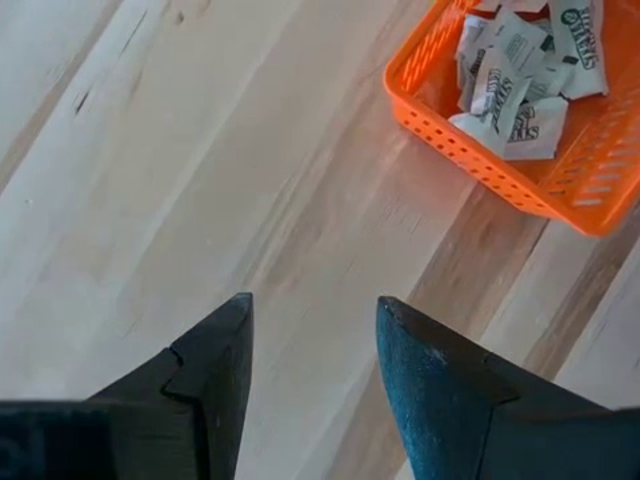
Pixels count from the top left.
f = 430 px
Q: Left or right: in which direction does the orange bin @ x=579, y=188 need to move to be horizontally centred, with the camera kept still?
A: left
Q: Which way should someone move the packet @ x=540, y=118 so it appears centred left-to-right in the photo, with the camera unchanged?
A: left
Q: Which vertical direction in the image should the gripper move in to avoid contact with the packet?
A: down
